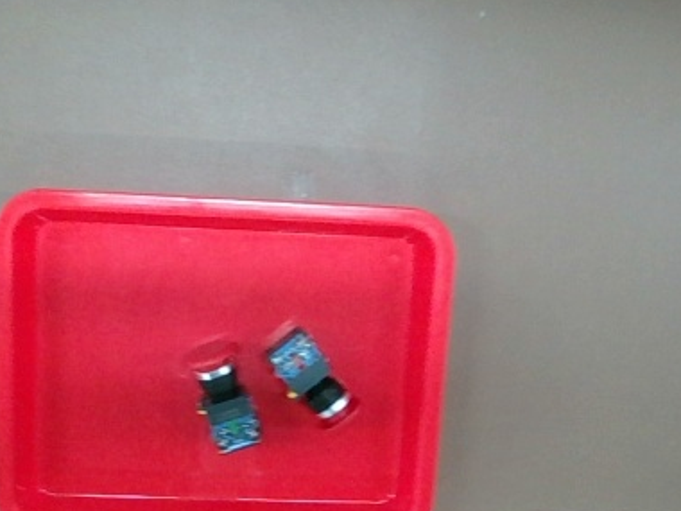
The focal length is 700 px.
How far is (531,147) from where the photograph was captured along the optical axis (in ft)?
1.80

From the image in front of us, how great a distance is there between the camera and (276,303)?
533 mm

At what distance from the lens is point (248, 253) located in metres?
0.53

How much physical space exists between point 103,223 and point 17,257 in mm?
66

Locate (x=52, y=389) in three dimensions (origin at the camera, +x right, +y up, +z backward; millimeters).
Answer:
(-221, -103, -511)

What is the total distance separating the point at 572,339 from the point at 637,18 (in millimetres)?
249

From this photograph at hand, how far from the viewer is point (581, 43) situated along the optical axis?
54.7 centimetres

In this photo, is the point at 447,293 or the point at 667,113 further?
the point at 667,113

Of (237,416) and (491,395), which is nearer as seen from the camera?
(237,416)

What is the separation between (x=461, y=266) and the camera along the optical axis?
551mm

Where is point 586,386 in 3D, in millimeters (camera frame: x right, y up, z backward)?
(198, -106, -578)

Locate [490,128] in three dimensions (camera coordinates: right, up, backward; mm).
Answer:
(112, 96, -543)

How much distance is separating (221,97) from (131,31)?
0.08 metres

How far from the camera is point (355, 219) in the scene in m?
0.52

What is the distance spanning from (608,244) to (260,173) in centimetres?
27.9

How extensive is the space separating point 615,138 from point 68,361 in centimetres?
45.3

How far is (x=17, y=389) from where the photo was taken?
0.49 meters

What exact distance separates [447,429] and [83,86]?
1.261 feet

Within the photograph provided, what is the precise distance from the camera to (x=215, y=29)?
0.50 meters

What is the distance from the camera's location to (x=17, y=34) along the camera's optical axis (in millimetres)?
481

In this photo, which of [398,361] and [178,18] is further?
[398,361]
